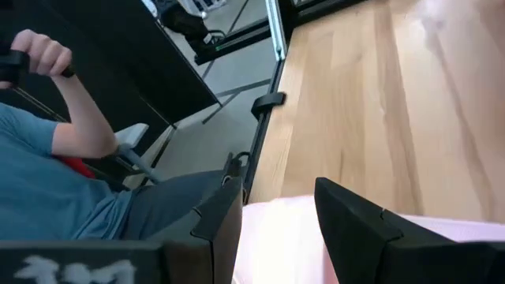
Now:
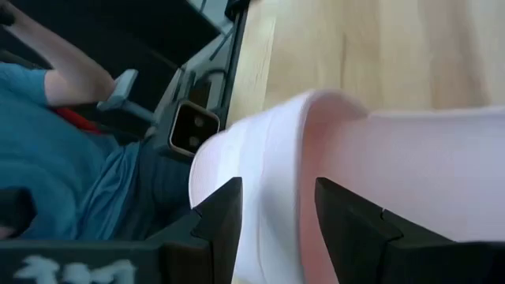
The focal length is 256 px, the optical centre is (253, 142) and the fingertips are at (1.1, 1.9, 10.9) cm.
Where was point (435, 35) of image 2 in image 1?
[396, 166]
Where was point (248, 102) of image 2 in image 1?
[269, 183]
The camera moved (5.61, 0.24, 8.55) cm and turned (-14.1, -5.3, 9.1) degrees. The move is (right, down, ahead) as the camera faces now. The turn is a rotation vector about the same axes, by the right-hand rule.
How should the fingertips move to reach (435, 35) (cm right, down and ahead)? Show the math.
In image 1: (396, 166)
Lens distortion: small
With the camera's turn undone = (396, 166) rotated by (14.1, 5.3, -9.1) degrees = (429, 75)
Disparity in y = 75 - 35 = 40 px
Pixels from centre = 75 - 142 = -67 px
Depth = (focal length * move down - pixels from centre * move ahead) / disparity = (256 * 0.24 - (-67) * 8.55) / 40 = (61.44 - (-572.85)) / 40 = 634.29 / 40 = 15.9 cm
Right of the camera = (x - centre x) * depth / focal length = (435 - 253) * 15.9 / 256 = 11.3 cm
Down from the camera = (y - centre y) * depth / focal length = (35 - 142) * 15.9 / 256 = -6.6 cm
From the fingertips = (right, down, depth) - fingertips = (11.3, -6.6, 15.9) - (1.1, 1.9, 10.9) = (10.2, -8.5, 5.0) cm
Between the fingers? no
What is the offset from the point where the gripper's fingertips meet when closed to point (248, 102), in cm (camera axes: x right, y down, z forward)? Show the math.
In image 1: (269, 183)
Lens distortion: small
With the camera's turn undone = (269, 183) rotated by (14.1, 5.3, -9.1) degrees = (294, 115)
Disparity in x = 294 - 248 = 46 px
Pixels from centre = 294 - 253 = 41 px
Depth = (focal length * move right - pixels from centre * move ahead) / disparity = (256 * 5.61 - 41 * 8.55) / 46 = (1436.16 - 350.55) / 46 = 1085.61 / 46 = 23.6 cm
Right of the camera = (x - centre x) * depth / focal length = (248 - 253) * 23.6 / 256 = -0.5 cm
Down from the camera = (y - centre y) * depth / focal length = (102 - 142) * 23.6 / 256 = -3.7 cm
From the fingertips = (right, down, depth) - fingertips = (-0.5, -3.7, 23.6) - (1.1, 1.9, 10.9) = (-1.6, -5.6, 12.7) cm
Between the fingers? no
